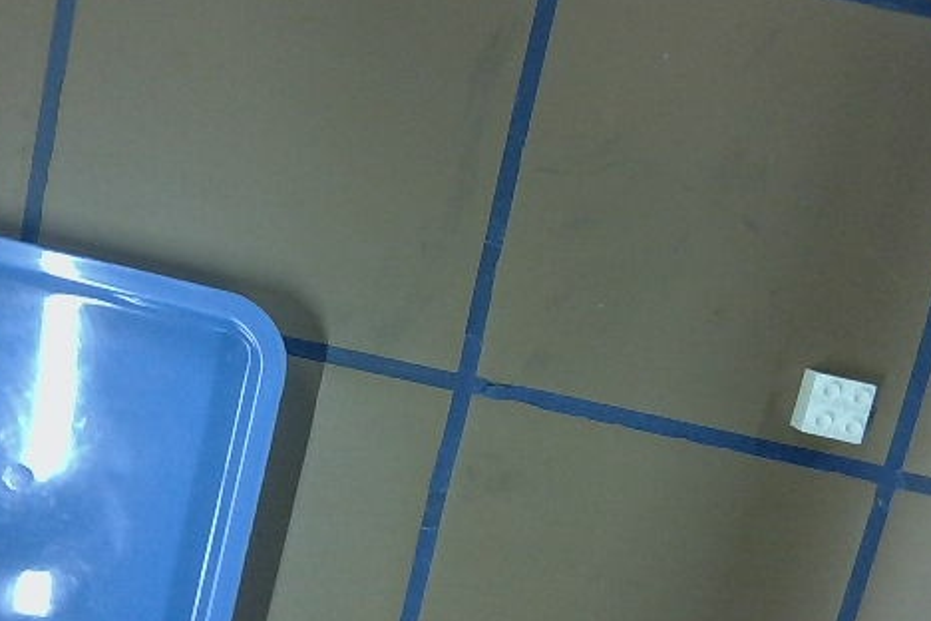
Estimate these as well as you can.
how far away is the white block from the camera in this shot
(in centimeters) 47.9 cm
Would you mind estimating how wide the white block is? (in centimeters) 3.6 cm
